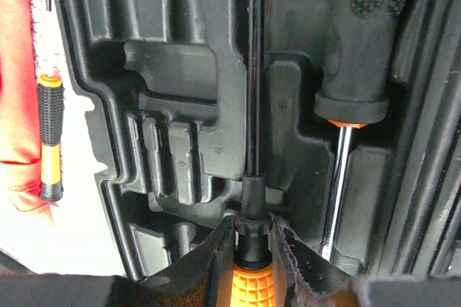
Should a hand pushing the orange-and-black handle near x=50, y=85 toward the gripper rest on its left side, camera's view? yes
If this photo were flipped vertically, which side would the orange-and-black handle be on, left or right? left
